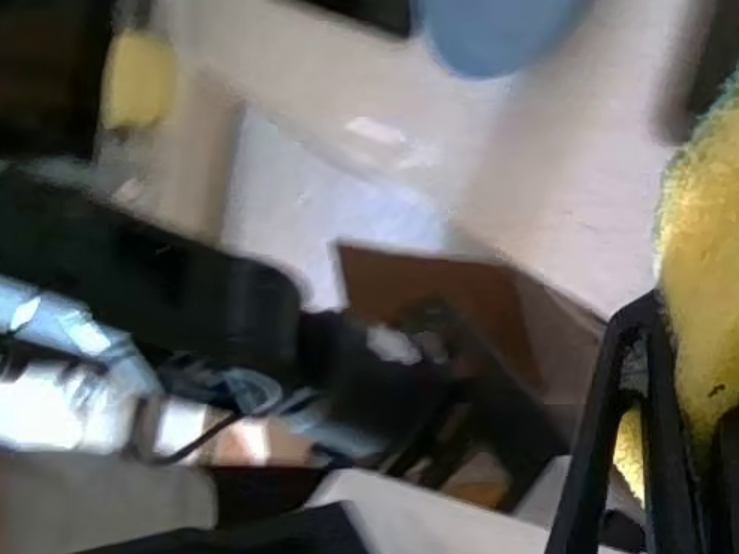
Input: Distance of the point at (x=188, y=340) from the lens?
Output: 582mm
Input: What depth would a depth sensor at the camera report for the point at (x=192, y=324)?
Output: 587mm
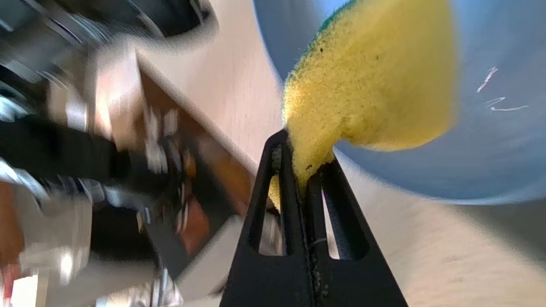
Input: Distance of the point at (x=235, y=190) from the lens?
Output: 517mm
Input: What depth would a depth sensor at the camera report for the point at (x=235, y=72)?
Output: 464mm
